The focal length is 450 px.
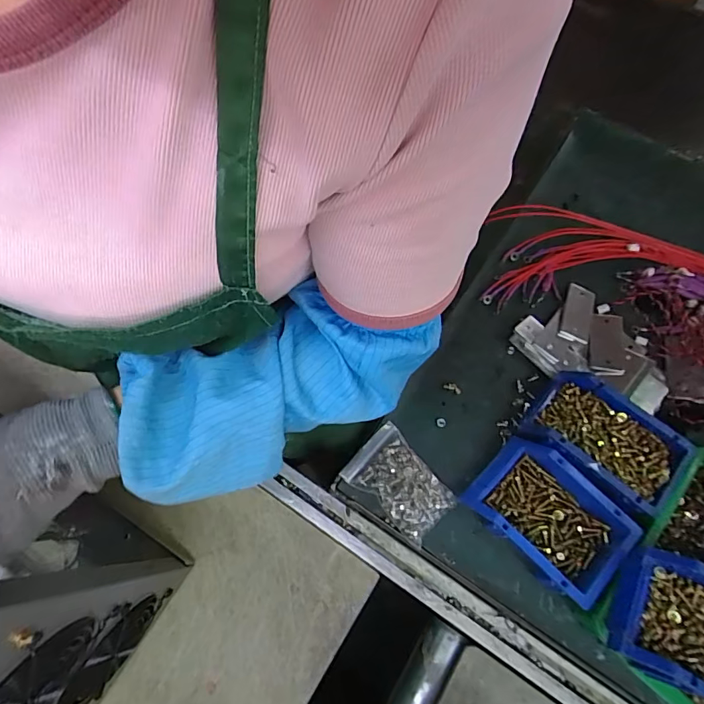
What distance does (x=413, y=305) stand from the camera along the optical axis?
9.92 inches

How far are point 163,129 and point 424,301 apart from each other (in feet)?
0.502

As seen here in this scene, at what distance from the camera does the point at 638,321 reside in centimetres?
63.4

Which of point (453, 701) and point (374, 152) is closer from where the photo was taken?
point (374, 152)

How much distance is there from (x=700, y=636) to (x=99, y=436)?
0.534 meters

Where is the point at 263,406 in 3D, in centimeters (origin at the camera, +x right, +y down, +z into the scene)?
(-5.2, 3.2, 26.5)

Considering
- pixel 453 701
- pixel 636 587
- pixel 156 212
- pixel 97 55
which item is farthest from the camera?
pixel 453 701

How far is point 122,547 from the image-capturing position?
52.8cm

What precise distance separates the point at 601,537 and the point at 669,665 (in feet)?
0.441

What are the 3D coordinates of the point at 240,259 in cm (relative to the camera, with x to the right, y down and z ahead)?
(-4.7, -3.9, 19.2)

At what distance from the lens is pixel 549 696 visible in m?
0.498

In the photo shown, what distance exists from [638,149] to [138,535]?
1.052 metres

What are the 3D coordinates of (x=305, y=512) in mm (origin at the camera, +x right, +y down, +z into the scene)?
(-58, 200, 561)

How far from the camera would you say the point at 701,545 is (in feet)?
1.615

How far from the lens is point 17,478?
0.226m

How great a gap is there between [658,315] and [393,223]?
1.909ft

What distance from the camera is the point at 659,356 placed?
0.624m

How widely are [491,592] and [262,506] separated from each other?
288mm

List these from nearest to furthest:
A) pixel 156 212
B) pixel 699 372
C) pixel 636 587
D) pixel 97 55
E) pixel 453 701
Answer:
pixel 97 55
pixel 156 212
pixel 636 587
pixel 453 701
pixel 699 372

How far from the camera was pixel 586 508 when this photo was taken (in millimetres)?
508

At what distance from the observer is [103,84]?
0.489ft

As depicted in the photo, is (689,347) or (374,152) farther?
(689,347)

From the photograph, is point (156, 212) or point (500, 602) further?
point (500, 602)
